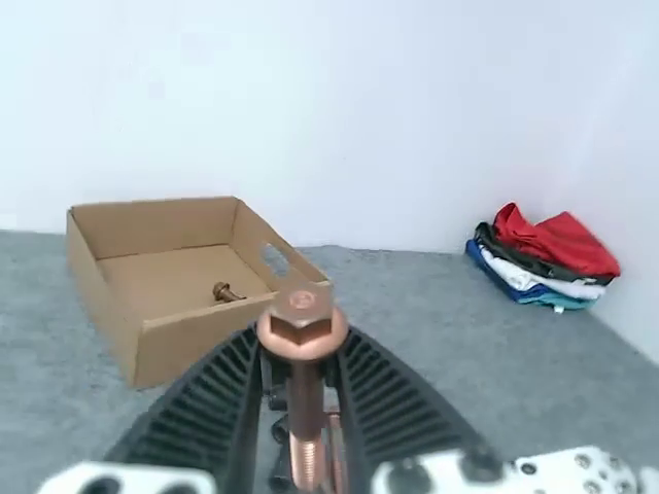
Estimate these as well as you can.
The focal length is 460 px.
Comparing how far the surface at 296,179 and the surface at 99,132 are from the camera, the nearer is the surface at 99,132.
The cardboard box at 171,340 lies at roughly 35.1 cm from the camera.
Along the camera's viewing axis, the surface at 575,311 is 73.1 cm out.
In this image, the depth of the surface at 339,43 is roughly 53.5 cm.
